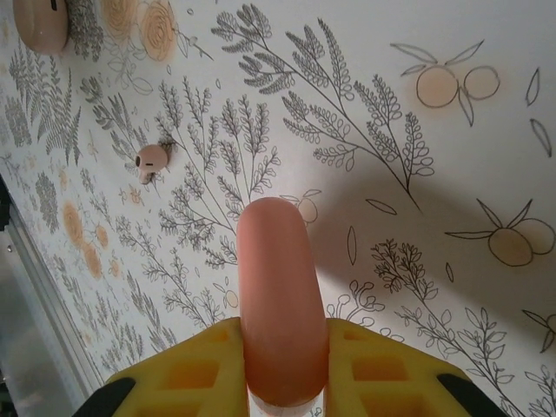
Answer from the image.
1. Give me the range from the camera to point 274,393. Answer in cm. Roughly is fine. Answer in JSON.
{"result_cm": 7}
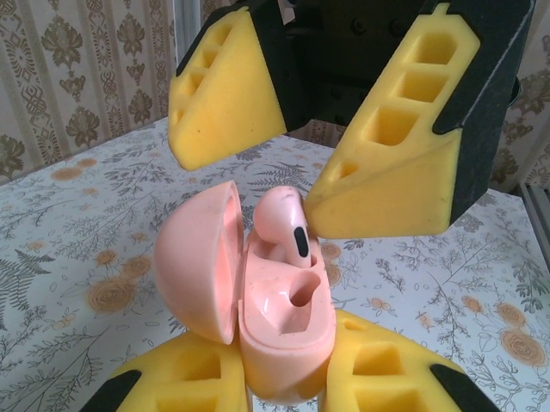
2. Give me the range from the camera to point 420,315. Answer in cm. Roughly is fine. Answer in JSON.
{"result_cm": 34}
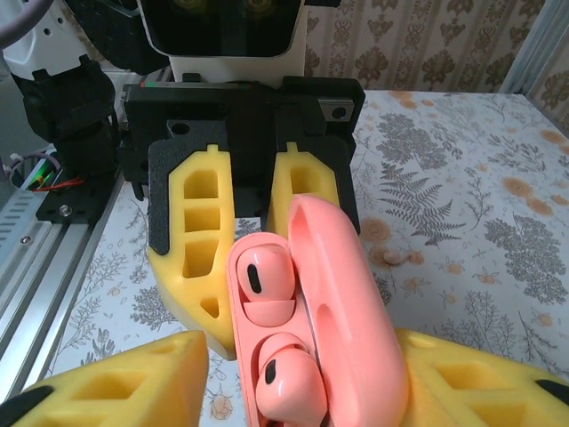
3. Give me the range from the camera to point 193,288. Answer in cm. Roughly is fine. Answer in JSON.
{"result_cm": 10}
